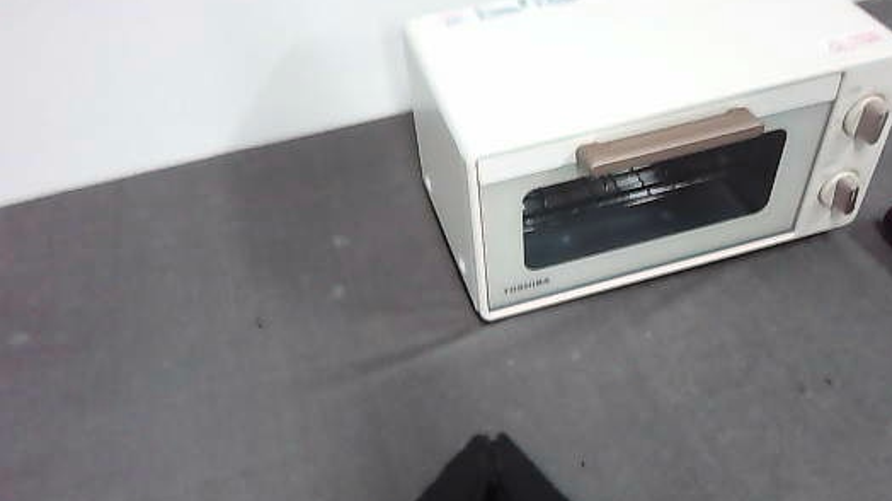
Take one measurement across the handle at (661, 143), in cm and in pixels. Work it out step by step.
Actual span ~ 13.4 cm
Edges: (579, 164), (758, 120)
Apparent span = sqrt((758 - 579)**2 + (164 - 120)**2) = 184 px
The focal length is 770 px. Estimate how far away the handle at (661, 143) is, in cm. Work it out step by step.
Distance = focal length * actual span / apparent span = 770 * 13.4 / 184 = 56.1 cm
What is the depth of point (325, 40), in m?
0.83
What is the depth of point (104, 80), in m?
0.78
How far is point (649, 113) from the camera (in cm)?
54.7
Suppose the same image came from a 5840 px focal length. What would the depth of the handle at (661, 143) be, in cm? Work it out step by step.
Distance = focal length * actual span / apparent span = 5840 * 13.4 / 184 = 425.3 cm
